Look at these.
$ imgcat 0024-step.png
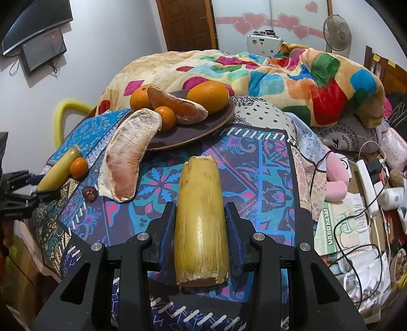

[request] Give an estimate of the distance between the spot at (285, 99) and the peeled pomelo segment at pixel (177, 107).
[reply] Straight line: 35.1 cm.
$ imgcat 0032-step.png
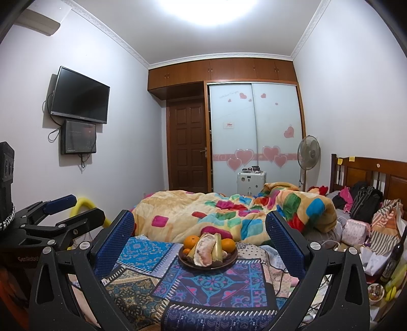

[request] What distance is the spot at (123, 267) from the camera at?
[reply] I'd estimate 38.8 cm.
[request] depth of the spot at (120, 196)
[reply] Close to 180.2 cm.
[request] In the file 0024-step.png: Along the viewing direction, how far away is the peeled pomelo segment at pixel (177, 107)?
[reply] Roughly 20.7 cm.
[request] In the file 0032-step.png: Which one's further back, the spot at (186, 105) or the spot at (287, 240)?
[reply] The spot at (186, 105) is more distant.
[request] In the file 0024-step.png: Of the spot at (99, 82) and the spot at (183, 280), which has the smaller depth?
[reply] Closer: the spot at (183, 280)
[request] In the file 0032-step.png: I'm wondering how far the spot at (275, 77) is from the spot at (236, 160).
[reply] That's roughly 152.6 cm.
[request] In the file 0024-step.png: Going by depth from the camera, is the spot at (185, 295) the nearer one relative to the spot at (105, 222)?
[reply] yes
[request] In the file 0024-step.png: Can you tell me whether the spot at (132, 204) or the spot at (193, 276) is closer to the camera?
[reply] It's the spot at (193, 276).
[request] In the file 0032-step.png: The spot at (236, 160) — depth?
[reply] 231.4 cm, roughly.
